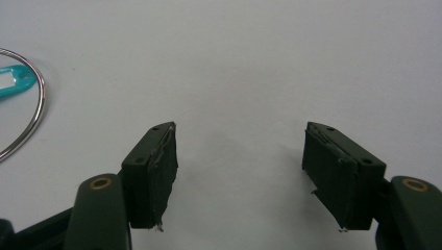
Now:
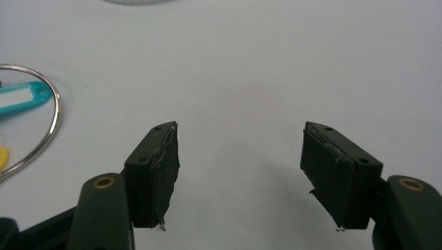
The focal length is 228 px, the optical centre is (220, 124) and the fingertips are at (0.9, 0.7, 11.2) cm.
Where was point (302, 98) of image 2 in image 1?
[304, 85]
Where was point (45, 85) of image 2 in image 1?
[29, 69]
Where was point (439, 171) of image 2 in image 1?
out of view
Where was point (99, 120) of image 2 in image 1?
[88, 106]
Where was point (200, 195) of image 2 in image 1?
[200, 191]
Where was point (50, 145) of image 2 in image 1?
[35, 133]
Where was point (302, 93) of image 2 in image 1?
[304, 79]
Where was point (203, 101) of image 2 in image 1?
[199, 85]
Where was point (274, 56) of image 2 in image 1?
[274, 38]
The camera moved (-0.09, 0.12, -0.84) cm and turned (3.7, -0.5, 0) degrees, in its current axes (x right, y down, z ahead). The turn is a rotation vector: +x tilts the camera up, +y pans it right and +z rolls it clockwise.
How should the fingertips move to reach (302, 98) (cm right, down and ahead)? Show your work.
In image 1: (304, 85)
Lens distortion: small
With the camera's turn undone = (304, 85) rotated by (-3.7, 0.5, 0) degrees = (306, 100)
Shift in x = 306 - 302 = 4 px, too small to triangulate
Depth ≈ 15.0 cm
Right of the camera = (x - centre x) × depth / focal length = (302 - 220) × 15.0 / 228 = 5.4 cm
Down from the camera = (y - centre y) × depth / focal length = (98 - 124) × 15.0 / 228 = -1.7 cm
From the fingertips = (right, down, depth) - fingertips = (5.4, -1.7, 15.0) - (0.9, 0.7, 11.2) = (4.5, -2.4, 3.8) cm
Between the fingers? no
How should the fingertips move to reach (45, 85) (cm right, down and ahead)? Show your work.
In image 1: (29, 69)
Lens distortion: small
With the camera's turn undone = (29, 69) rotated by (-3.7, 0.5, 0) degrees = (35, 85)
Shift in x = 35 - 45 = -10 px
Pixels from centre = 35 - 220 = -185 px
Depth = (focal length × move right - pixels from centre × move ahead) / shift = (228 × (-0.09) - (-185) × (-0.84)) / (-10) = (-20.52 - 155.4) / (-10) = -175.92 / (-10) = 17.6 cm
Right of the camera ≈ -13.7 cm
Down from the camera ≈ -3.1 cm
From the fingertips = (right, down, depth) - fingertips = (-13.7, -3.1, 17.6) - (0.9, 0.7, 11.2) = (-14.6, -3.8, 6.4) cm
Between the fingers? no
